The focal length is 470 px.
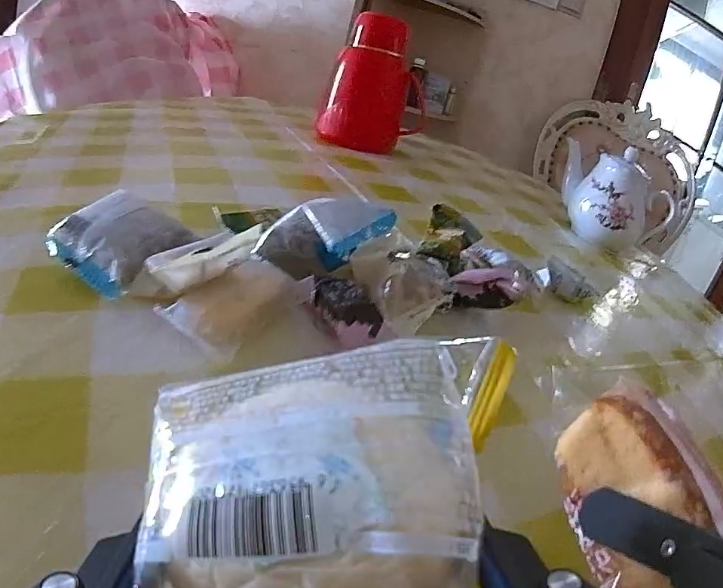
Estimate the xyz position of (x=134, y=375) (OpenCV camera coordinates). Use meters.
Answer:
(-0.106, 0.035, 0.196)

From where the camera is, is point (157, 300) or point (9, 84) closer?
point (157, 300)

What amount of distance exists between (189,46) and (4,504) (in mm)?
1420

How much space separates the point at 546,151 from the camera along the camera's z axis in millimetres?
1394

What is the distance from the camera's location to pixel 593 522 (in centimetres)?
12.7

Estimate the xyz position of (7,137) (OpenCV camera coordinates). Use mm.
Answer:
(-491, -255, 498)

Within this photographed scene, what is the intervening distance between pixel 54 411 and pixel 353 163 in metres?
0.549

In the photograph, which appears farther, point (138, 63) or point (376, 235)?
point (138, 63)

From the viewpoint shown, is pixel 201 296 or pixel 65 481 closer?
pixel 65 481

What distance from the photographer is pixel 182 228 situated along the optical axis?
0.938 feet

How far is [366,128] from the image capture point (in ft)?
2.336

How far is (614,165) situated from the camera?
61.7cm

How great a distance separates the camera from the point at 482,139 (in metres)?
1.497

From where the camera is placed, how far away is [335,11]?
3.854 feet

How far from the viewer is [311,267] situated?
290mm

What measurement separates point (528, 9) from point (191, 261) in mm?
1553

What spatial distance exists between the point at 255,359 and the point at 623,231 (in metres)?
0.614
